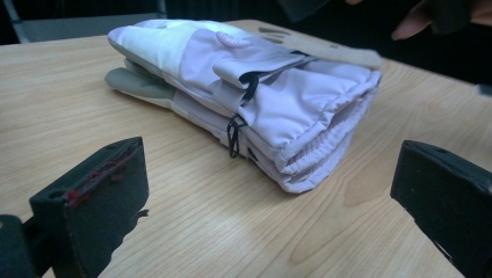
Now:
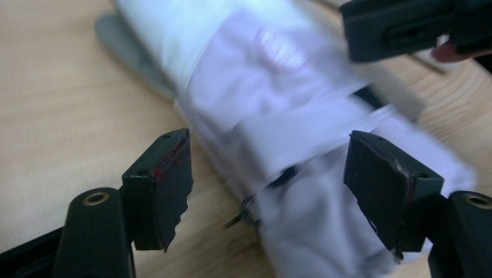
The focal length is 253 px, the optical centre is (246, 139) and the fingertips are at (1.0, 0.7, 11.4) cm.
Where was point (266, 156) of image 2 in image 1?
[235, 71]
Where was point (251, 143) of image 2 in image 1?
[223, 68]
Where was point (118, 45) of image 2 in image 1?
[124, 84]
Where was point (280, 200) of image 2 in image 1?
[254, 106]
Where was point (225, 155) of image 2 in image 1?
[214, 100]
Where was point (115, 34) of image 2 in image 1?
[121, 76]
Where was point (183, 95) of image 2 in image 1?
[177, 77]
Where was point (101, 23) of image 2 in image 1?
[109, 75]
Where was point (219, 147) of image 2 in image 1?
[208, 98]
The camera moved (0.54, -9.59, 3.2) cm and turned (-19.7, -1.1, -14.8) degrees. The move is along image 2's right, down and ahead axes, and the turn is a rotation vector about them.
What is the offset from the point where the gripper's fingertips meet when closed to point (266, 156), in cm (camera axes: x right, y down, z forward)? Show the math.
Same point in image 1: (235, 71)
Lens distortion: small
With the camera's turn undone = (235, 71) rotated by (19.7, 1.1, 14.8) degrees = (272, -35)
Disparity in y = -35 - 156 = -191 px
Pixels from centre = -35 - 139 = -174 px
Depth = (focal length × move down - pixels from centre × move ahead) / disparity = (253 × (-9.59) - (-174) × 3.2) / (-191) = (-2426.27 - (-556.8)) / (-191) = -1869.47 / (-191) = 9.8 cm
Right of the camera = (x - centre x) × depth / focal length = (266 - 246) × 9.8 / 253 = 0.8 cm
Down from the camera = (y - centre y) × depth / focal length = (156 - 139) × 9.8 / 253 = 0.7 cm
Offset = (right, down, depth) - fingertips = (0.8, 0.7, 9.8) - (1.0, 0.7, 11.4) = (-0.2, 0.0, -1.6) cm
Between the fingers? yes
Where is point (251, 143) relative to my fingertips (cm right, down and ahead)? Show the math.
Same point in image 1: (223, 68)
Lens distortion: small
With the camera's turn undone = (223, 68) rotated by (19.7, 1.1, 14.8) degrees = (259, -43)
Disparity in y = -43 - 143 = -186 px
Pixels from centre = -43 - 139 = -182 px
Depth = (focal length × move down - pixels from centre × move ahead) / disparity = (253 × (-9.59) - (-182) × 3.2) / (-186) = (-2426.27 - (-582.4)) / (-186) = -1843.87 / (-186) = 9.9 cm
Right of the camera = (x - centre x) × depth / focal length = (251 - 246) × 9.9 / 253 = 0.2 cm
Down from the camera = (y - centre y) × depth / focal length = (143 - 139) × 9.9 / 253 = 0.2 cm
Offset = (right, down, depth) - fingertips = (0.2, 0.2, 9.9) - (1.0, 0.7, 11.4) = (-0.8, -0.5, -1.5) cm
Between the fingers? yes
